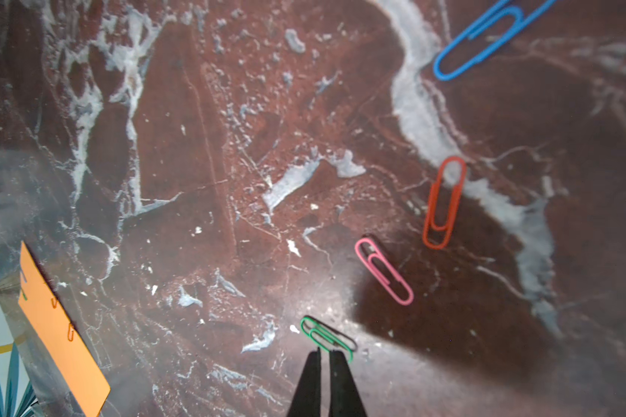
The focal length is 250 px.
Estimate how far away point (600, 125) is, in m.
0.061
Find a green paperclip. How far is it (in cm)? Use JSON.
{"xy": [326, 336], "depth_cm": 11.6}
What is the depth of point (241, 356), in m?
0.152
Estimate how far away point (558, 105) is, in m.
0.064
